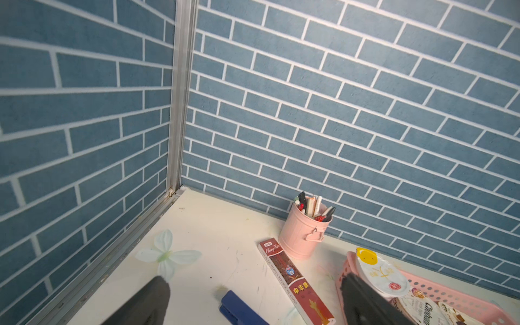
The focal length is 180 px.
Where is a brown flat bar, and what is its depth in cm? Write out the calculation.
Position in the image: (295, 281)
Endpoints: (285, 291), (304, 277)
Size in pixels = sqrt((304 - 285)^2 + (291 - 277)^2) = 24 px
Real size ≈ 5.0 cm
Distance from the camera = focal length * real size / size in pixels = 180 * 5.0 / 24 = 37.5 cm
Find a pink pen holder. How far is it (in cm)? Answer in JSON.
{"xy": [302, 237], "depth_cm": 41.4}
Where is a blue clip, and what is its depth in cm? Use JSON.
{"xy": [239, 309], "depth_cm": 28.7}
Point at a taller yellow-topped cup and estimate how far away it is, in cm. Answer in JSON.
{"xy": [379, 275], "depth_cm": 32.6}
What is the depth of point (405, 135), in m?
0.447
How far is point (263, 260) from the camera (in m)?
0.412
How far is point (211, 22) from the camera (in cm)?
41.3
